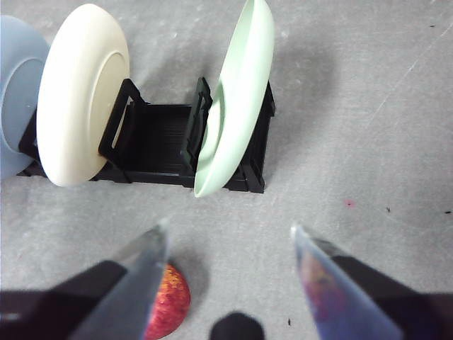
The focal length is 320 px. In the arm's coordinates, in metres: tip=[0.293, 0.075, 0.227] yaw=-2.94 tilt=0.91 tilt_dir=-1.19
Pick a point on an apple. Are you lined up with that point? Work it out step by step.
Apple: at (172, 302)
Spot straight below the gripper: (279, 301)
Gap right in the image ≈ -0.092 m
Gap up in the image ≈ -0.005 m
Image right, in the arm's axes = (cos(yaw), sin(yaw)) = (cos(-2.94), sin(-2.94)) = (-0.980, -0.200)
Image up, in the arm's axes = (-sin(yaw), cos(yaw)) = (0.200, -0.980)
Move = gap right × image right + gap up × image up = -0.092 × (-0.980, -0.200) + (-0.005) × (0.200, -0.980) = (0.089, 0.023) m
Goal = tip + move = (0.293, 0.075) + (0.089, 0.023) = (0.382, 0.098) m
Distance to move = √(0.089² + 0.023²) = 0.092 m
Lined up (within 0.02 m)? 0.092 ≥ 0.02, so no
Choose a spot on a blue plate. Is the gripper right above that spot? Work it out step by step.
Blue plate: at (24, 49)
Spot straight below the gripper: (279, 301)
Gap right in the image ≈ -0.252 m
Gap up in the image ≈ 0.247 m
Image right, in the arm's axes = (cos(yaw), sin(yaw)) = (cos(-2.94), sin(-2.94)) = (-0.980, -0.200)
Image up, in the arm's axes = (-sin(yaw), cos(yaw)) = (0.200, -0.980)
Move = gap right × image right + gap up × image up = -0.252 × (-0.980, -0.200) + 0.247 × (0.200, -0.980) = (0.296, -0.192) m
Goal = tip + move = (0.293, 0.075) + (0.296, -0.192) = (0.589, -0.117) m
Distance to move = √(0.296² + (-0.192)²) = 0.353 m
Lined up (within 0.02 m)? 0.353 ≥ 0.02, so no
